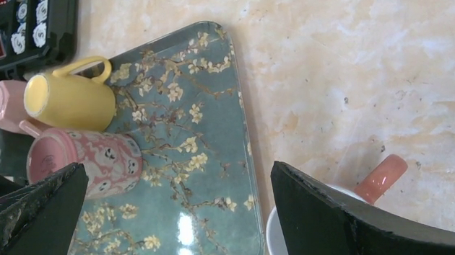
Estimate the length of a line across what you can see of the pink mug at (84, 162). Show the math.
Actual size ≈ 13.9 cm
Opposite edges: (28, 155), (141, 171)
Size in the image = sqrt((141 - 28)^2 + (171 - 155)^2) = 114 px
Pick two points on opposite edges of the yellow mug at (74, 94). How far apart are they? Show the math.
Actual size ≈ 11.7 cm
Opposite edges: (24, 94), (113, 94)
Size in the image = 113 - 24 = 89 px
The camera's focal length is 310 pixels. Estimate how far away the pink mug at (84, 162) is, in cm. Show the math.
Depth = focal length * actual size / size in the image = 310 * 13.9 / 114 = 37.8 cm
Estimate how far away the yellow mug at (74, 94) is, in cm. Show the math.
Depth = focal length * actual size / size in the image = 310 * 11.7 / 89 = 40.8 cm
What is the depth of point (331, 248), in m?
0.090
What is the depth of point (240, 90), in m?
0.354
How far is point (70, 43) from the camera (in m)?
0.516
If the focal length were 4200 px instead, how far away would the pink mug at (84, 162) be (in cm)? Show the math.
Depth = focal length * actual size / size in the image = 4200 * 13.9 / 114 = 512.1 cm
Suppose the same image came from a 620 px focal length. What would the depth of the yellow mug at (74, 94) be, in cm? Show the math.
Depth = focal length * actual size / size in the image = 620 * 11.7 / 89 = 81.5 cm
